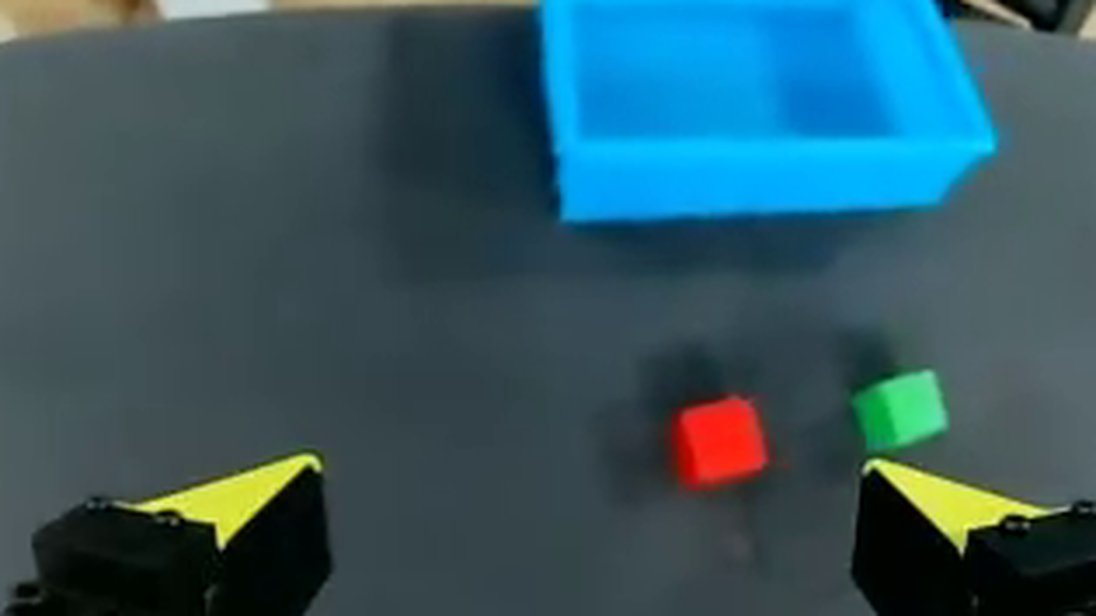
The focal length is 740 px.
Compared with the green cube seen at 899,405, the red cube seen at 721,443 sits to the left in the photo.
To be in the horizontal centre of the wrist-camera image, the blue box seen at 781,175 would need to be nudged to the left.
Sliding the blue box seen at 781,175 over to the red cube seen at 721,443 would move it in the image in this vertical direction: down.
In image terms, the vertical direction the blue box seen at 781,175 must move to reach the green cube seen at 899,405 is down.
